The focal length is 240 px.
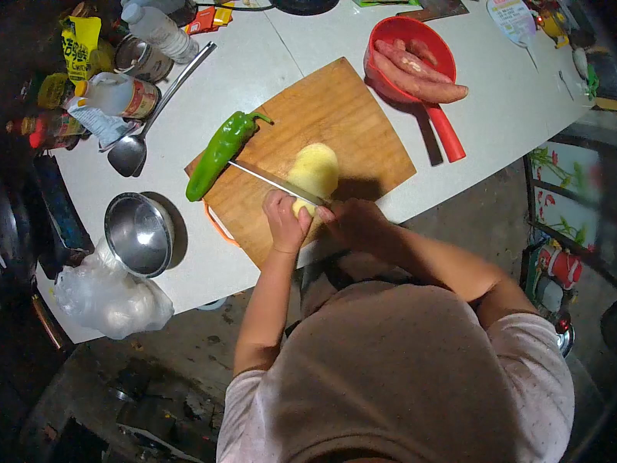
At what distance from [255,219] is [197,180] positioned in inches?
5.48

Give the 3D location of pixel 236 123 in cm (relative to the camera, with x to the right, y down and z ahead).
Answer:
(-12.0, -18.3, 35.7)

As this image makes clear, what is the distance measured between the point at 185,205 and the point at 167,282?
0.229 metres

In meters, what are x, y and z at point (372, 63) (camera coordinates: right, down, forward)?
(0.114, -0.284, 0.317)

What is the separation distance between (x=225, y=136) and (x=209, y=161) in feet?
0.182

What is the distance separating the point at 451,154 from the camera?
1.125 ft

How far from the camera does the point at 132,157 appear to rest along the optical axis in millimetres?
407

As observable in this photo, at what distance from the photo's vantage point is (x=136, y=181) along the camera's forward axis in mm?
430

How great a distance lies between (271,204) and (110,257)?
42.7 cm

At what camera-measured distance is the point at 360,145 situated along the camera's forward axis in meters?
0.422

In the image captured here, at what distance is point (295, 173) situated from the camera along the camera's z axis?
0.406 meters

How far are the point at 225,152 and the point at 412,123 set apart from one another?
0.377 m

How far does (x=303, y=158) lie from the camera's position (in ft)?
1.301

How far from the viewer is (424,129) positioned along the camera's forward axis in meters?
0.428

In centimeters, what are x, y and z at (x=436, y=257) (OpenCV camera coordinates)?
(17.1, 3.5, 28.2)

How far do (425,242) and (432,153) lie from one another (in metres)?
0.263

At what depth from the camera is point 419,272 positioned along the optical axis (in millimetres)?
296

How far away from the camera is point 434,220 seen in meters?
1.285
